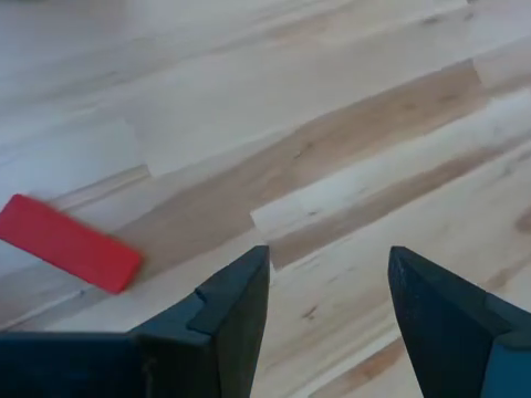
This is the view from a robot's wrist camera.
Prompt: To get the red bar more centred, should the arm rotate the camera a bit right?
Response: no

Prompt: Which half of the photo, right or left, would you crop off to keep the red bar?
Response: right

